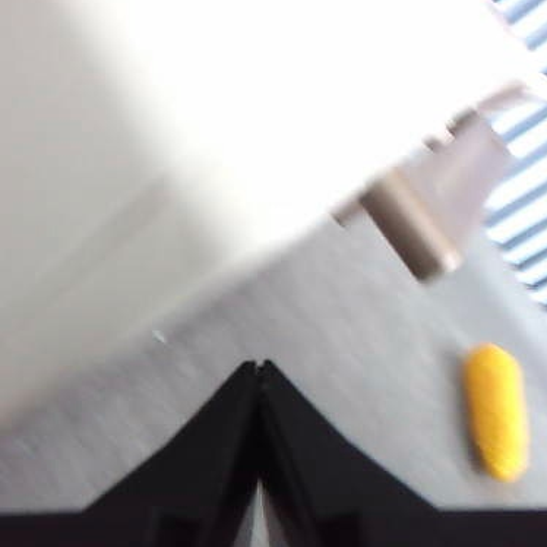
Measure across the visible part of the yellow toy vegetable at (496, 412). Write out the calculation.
Real span ~ 4.3 cm
Edges: (470, 415), (524, 409)
Apparent span = sqrt((524 - 470)**2 + (415 - 409)**2) = 54 px
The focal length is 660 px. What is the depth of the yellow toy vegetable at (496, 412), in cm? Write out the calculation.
Distance from the camera = focal length * real span / apparent span = 660 * 4.3 / 54 = 52.6 cm
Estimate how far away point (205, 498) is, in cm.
8.2
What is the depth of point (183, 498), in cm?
8.2
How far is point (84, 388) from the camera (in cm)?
30.2
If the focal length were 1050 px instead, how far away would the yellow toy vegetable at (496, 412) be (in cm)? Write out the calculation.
Distance from the camera = focal length * real span / apparent span = 1050 * 4.3 / 54 = 83.6 cm
